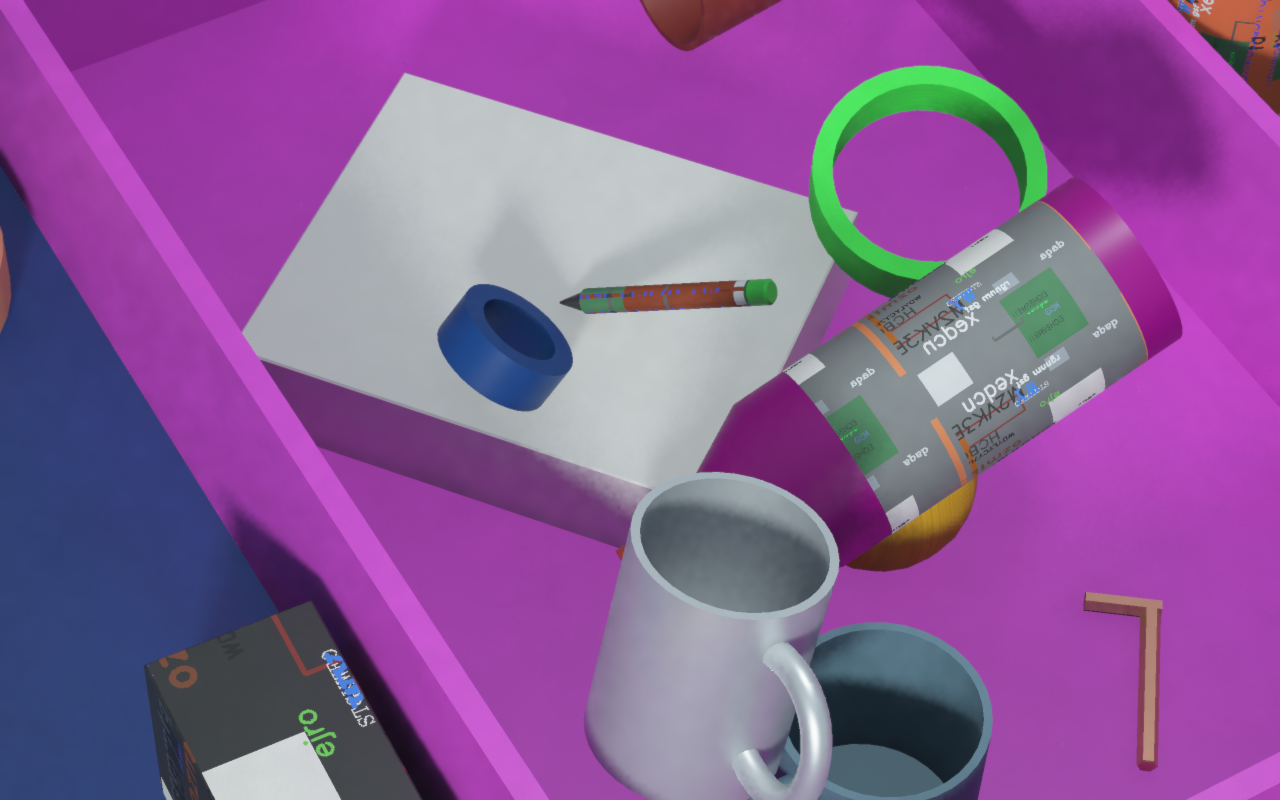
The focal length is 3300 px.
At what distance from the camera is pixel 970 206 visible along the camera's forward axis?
54.16 inches

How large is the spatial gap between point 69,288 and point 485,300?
0.204 meters

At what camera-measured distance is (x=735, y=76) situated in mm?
1420

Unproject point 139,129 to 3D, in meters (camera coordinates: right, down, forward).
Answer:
(-0.211, -0.114, 1.388)

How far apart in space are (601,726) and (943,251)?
352 mm

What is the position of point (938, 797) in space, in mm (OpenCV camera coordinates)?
(100, 133, 1102)

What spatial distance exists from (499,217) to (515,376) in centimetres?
11.3

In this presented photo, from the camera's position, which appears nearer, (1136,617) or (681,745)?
(681,745)

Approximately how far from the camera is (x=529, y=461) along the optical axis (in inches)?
48.69

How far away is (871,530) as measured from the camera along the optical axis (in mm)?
1145

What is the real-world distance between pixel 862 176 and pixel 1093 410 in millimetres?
151

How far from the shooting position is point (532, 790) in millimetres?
1049

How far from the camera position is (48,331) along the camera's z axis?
4.333ft

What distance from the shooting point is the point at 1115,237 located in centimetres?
114.0

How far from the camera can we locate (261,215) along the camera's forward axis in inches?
53.51

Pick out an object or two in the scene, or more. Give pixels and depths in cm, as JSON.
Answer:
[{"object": "mug", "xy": [705, 665], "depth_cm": 103.8}]

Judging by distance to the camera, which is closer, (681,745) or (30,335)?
(681,745)

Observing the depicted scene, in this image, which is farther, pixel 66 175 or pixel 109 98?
pixel 109 98
